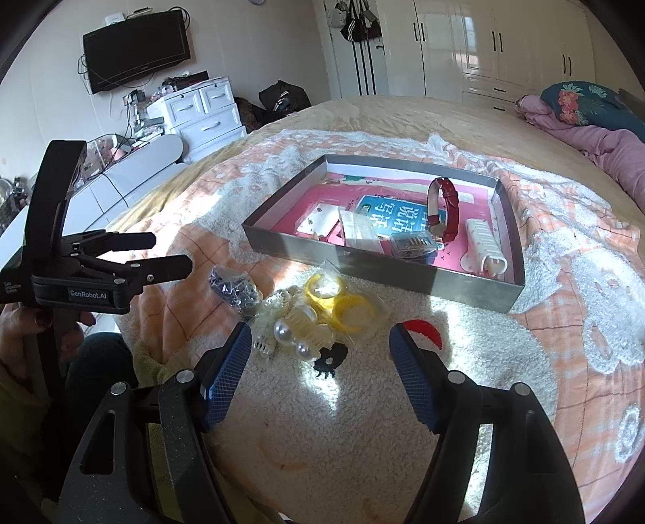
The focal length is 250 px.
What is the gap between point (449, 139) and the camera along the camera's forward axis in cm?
55.1

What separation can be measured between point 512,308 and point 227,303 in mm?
291

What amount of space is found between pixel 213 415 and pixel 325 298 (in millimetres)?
162

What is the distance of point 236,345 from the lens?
3.84 inches

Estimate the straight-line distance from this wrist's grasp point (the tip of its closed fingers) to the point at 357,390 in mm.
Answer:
70

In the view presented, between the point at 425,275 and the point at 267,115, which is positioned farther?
the point at 267,115

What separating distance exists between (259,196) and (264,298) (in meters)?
0.23

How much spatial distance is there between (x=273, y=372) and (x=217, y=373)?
11.6 cm

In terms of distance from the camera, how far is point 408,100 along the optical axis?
3.742 feet

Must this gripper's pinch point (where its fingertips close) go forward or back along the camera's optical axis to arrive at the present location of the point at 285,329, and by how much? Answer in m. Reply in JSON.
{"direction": "forward", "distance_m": 0.052}

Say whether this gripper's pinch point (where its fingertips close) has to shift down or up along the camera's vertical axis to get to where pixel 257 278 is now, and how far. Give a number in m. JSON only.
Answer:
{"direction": "up", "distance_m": 0.022}

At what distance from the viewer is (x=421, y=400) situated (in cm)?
7.3

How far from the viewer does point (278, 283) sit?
0.26m

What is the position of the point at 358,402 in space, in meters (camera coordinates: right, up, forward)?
(0.028, -0.098, 0.156)

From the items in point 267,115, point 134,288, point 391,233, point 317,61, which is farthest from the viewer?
point 317,61

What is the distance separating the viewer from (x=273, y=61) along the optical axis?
1.90m

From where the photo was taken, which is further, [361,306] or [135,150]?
[135,150]

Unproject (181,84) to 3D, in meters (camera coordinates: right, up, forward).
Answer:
(-0.911, 1.185, 1.099)

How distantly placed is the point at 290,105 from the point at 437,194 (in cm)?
221.6

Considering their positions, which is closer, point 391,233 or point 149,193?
point 391,233

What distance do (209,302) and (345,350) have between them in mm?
154

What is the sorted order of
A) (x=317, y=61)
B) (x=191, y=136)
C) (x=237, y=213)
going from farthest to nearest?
(x=317, y=61), (x=191, y=136), (x=237, y=213)

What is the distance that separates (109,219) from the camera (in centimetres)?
88.6

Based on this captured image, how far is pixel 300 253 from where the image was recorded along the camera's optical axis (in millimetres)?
263

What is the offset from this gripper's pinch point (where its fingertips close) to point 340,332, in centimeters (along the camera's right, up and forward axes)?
(1.6, -2.1, 7.4)

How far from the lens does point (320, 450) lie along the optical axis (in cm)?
13.4

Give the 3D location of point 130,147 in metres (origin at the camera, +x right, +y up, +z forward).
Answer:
(-1.129, 0.696, 1.017)
